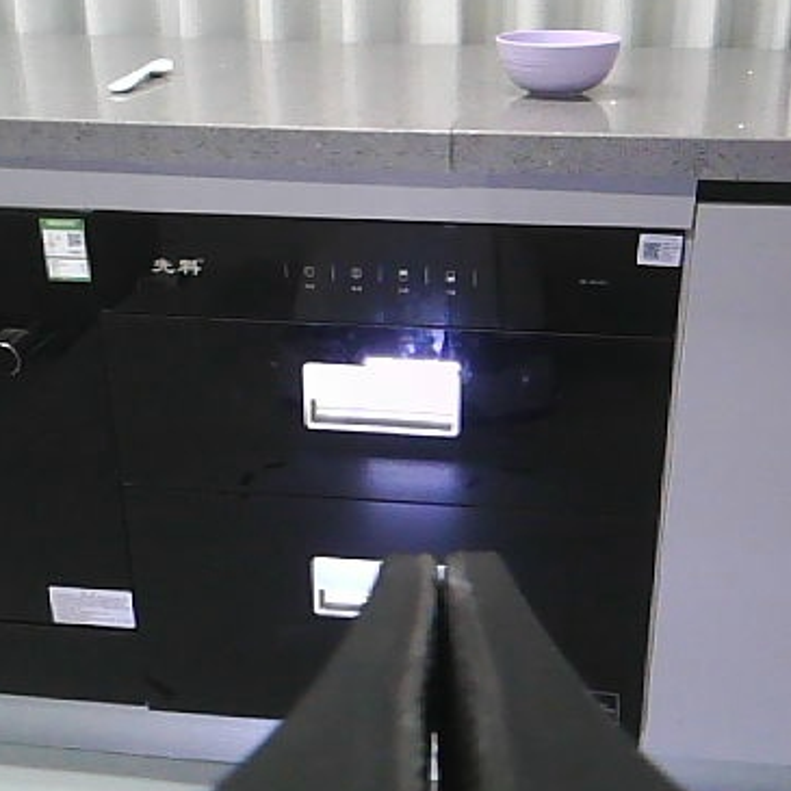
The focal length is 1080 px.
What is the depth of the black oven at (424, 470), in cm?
116.0
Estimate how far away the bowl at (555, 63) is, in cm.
111.0
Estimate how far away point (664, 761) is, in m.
1.27
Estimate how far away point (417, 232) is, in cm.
103.9
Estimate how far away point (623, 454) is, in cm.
110.9
